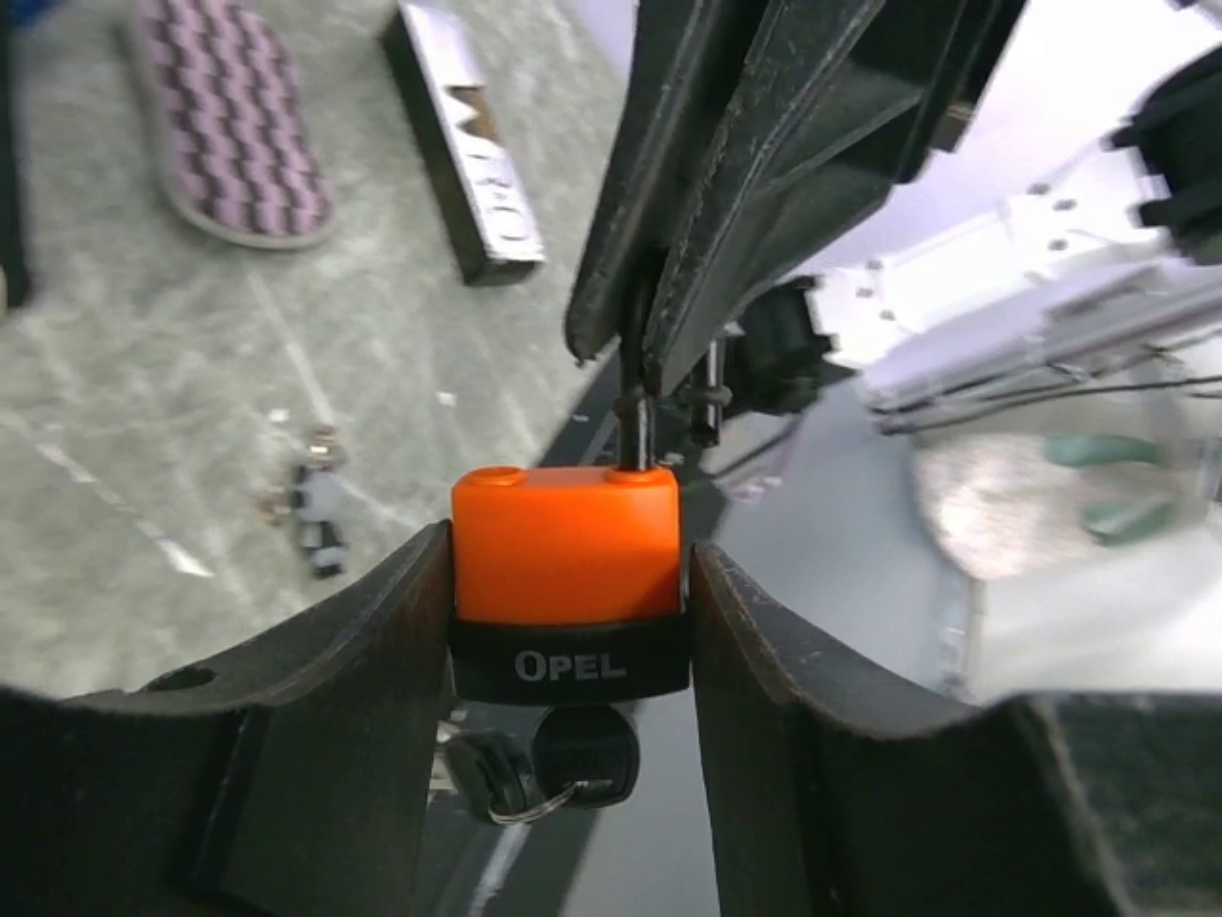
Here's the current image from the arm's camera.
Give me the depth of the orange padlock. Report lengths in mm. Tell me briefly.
About 134 millimeters.
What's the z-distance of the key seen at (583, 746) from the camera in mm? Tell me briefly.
Looks like 143 millimeters.
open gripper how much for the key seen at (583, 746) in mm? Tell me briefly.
About 21 millimeters, judging by the image.
